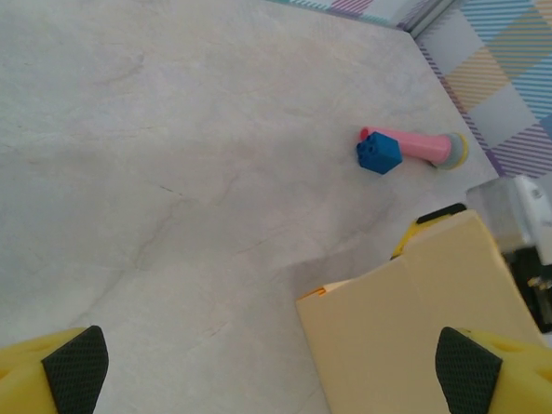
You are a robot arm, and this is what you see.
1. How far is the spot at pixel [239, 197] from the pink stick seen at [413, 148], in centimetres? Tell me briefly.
27 centimeters or so.
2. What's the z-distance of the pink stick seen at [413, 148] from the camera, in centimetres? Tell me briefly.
The camera is 48 centimeters from the pink stick seen at [413, 148].
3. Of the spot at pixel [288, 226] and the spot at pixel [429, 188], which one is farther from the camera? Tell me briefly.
The spot at pixel [429, 188], I'd say.
